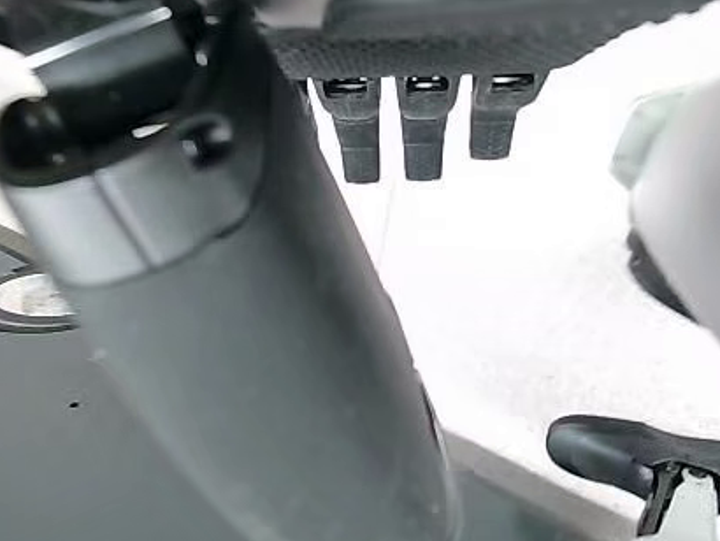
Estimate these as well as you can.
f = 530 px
Point x=431, y=69 appears at a camera distance of 10.0 cm.
Compared with point x=21, y=2, point x=213, y=466 is farther from the lens by 2.1 cm.
Of point x=438, y=266 and point x=190, y=164, the camera is closer to point x=190, y=164.
The distance between the lens and point x=476, y=11 is 6.8 cm.
